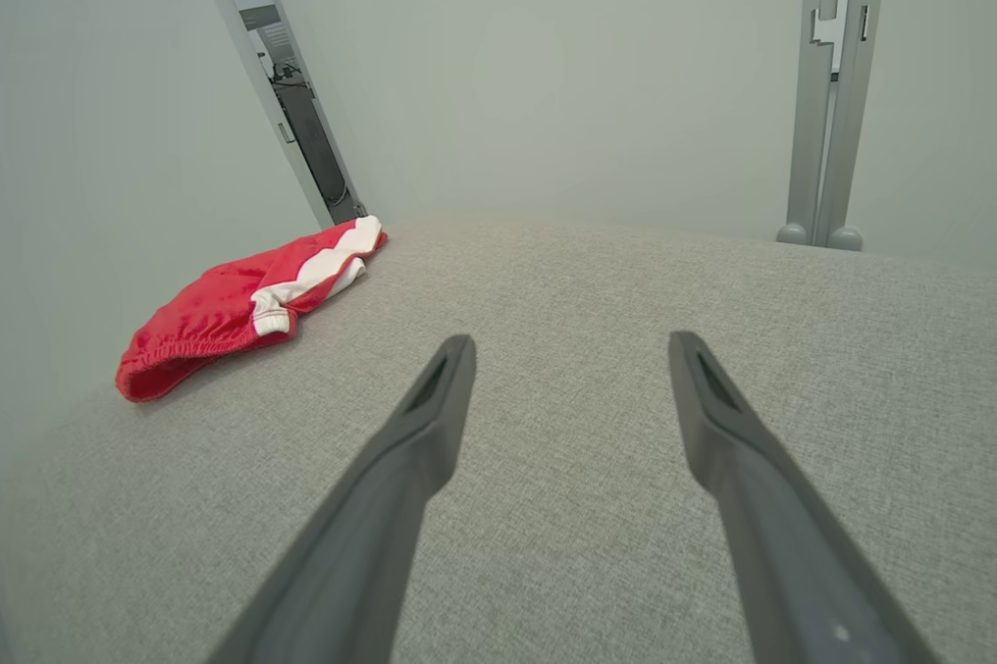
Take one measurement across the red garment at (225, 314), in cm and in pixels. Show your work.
Real size ≈ 24.0 cm
Edges: (121, 362), (383, 244)
Size in pixels = √((383 − 121)² + (362 − 244)²) = 287 px
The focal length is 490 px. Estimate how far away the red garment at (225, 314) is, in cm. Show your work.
Depth = focal length × real size ÷ size in pixels = 490 × 24.0 ÷ 287 = 41.0 cm
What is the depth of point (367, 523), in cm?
6.5
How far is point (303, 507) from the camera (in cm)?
24.2
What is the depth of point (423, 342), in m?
0.336
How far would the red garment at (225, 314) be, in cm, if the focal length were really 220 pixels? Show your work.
Depth = focal length × real size ÷ size in pixels = 220 × 24.0 ÷ 287 = 18.4 cm
